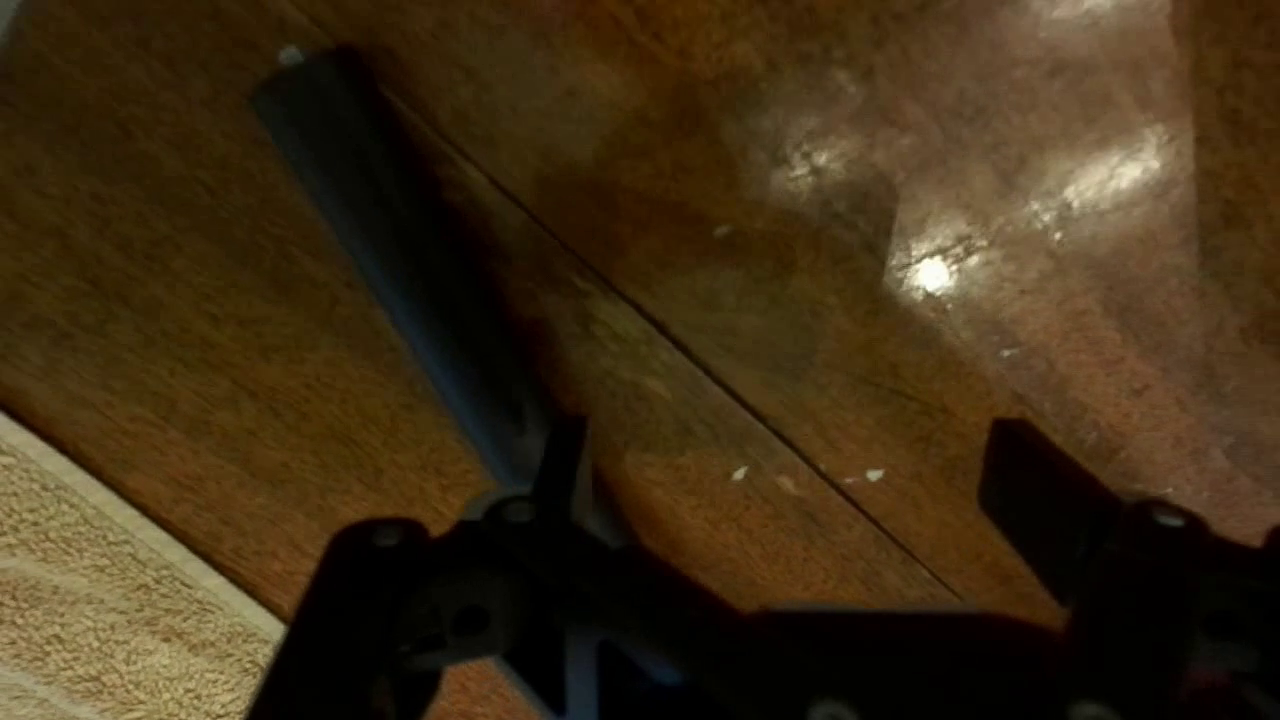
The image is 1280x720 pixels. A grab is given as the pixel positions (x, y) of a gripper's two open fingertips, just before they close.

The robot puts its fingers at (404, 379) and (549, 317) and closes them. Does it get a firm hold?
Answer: Yes

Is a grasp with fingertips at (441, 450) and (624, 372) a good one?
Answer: No

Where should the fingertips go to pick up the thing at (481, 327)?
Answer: [[350, 303], [507, 231]]

